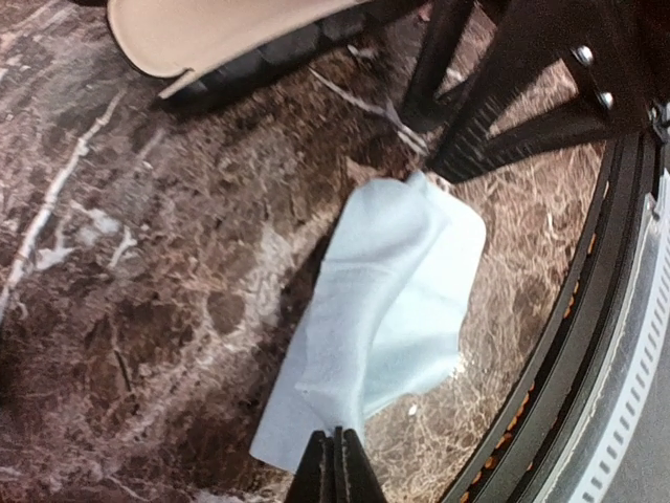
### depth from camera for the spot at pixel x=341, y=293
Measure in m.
It's about 0.129 m away.

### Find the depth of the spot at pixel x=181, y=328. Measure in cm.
I'd estimate 13.0 cm.

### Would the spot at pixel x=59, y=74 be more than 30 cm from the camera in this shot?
no

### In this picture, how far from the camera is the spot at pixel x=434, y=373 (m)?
It's roughly 0.138 m from the lens.

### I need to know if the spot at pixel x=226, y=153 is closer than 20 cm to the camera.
yes

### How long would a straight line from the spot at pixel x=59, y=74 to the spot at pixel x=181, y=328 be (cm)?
approx 15.4 cm

